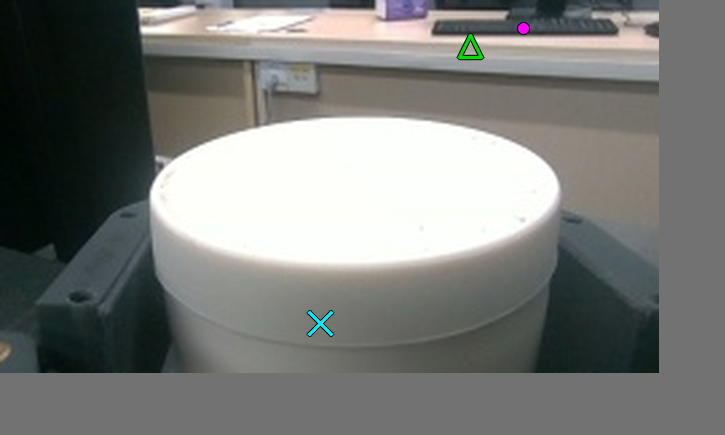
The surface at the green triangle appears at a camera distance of 138 centimeters.
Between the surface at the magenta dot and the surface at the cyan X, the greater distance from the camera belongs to the surface at the magenta dot.
